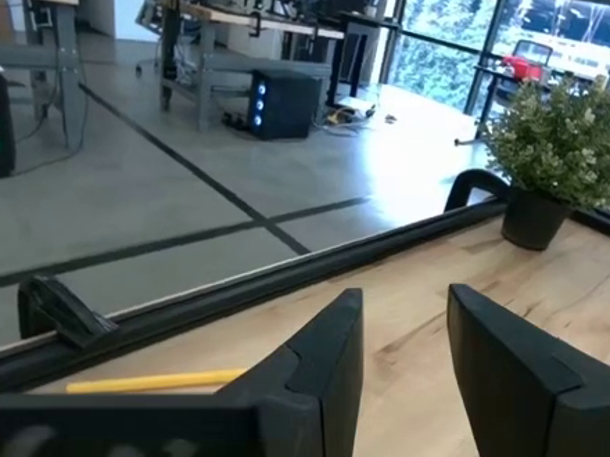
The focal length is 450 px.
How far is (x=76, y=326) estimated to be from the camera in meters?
0.303

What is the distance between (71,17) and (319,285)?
8.109 ft

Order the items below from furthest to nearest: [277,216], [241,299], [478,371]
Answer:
[277,216] > [241,299] > [478,371]

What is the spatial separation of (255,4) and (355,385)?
3561mm

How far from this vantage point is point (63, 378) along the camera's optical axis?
28.7 cm

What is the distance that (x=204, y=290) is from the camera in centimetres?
36.5

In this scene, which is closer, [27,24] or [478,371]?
[478,371]

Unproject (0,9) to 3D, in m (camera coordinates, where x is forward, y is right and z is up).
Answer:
(2.448, -1.509, 1.103)

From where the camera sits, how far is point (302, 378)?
0.063m

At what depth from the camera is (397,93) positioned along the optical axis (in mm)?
4654

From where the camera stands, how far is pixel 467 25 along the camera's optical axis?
4.086 metres

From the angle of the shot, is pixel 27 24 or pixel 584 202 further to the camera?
pixel 27 24

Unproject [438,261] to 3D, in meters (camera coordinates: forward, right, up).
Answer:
(0.497, 0.153, -0.037)

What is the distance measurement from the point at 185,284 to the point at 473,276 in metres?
1.417

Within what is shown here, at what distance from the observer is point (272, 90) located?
324.2cm

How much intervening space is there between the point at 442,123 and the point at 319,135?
1.474m

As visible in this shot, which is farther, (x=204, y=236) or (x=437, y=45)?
(x=437, y=45)

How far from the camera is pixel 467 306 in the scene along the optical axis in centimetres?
8.7

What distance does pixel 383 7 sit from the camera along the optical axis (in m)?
4.103

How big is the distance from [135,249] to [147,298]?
1.058 feet

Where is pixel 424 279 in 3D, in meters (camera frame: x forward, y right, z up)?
(0.458, 0.126, -0.053)

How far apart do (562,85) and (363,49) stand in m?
3.848

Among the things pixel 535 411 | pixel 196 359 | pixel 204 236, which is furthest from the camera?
pixel 204 236
